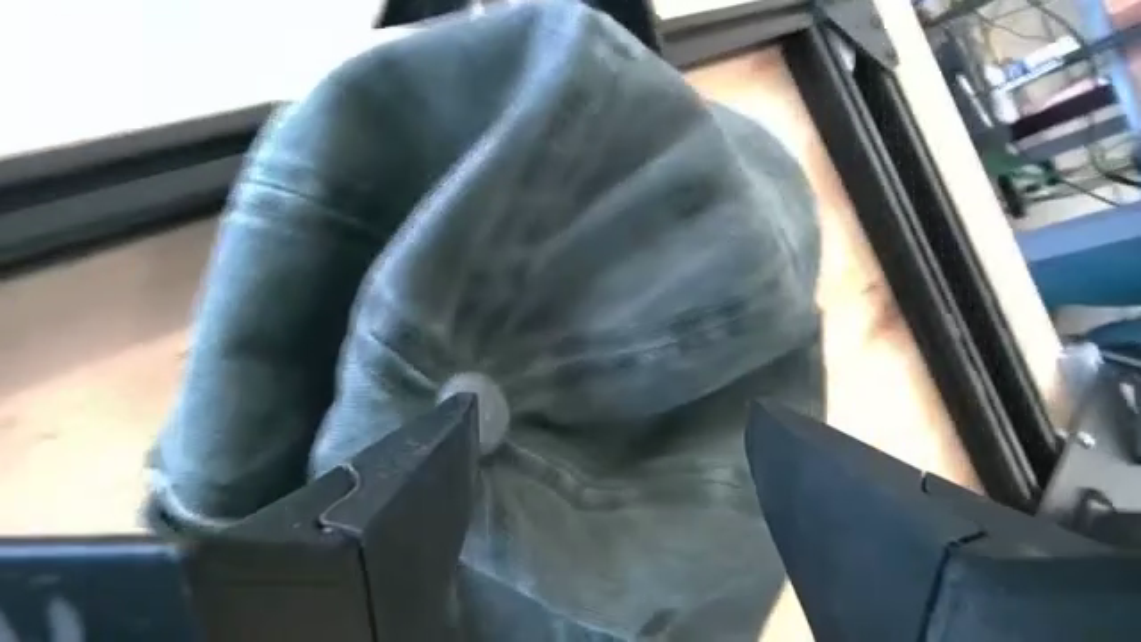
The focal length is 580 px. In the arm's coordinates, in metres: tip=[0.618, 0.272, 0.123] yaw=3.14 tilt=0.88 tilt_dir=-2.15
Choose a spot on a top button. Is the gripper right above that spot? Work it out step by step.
Top button: at (492, 419)
Where the gripper would land: (555, 444)
Gap right in the picture ≈ -0.019 m
Gap up in the picture ≈ 0.002 m
Picture right, in the arm's axes = (cos(yaw), sin(yaw)) = (cos(3.14), sin(3.14)) = (-1.000, 0.002)
Picture up, in the arm's axes = (-sin(yaw), cos(yaw)) = (-0.002, -1.000)
Move = gap right × picture right + gap up × picture up = -0.019 × (-1.000, 0.002) + 0.002 × (-0.002, -1.000) = (0.019, -0.002) m
New position = tip + move = (0.618, 0.272) + (0.019, -0.002) = (0.637, 0.270) m
Length of the move = √(0.019² + (-0.002)²) = 0.019 m
Lined up (within 0.02 m)? 0.019 < 0.02, so yes
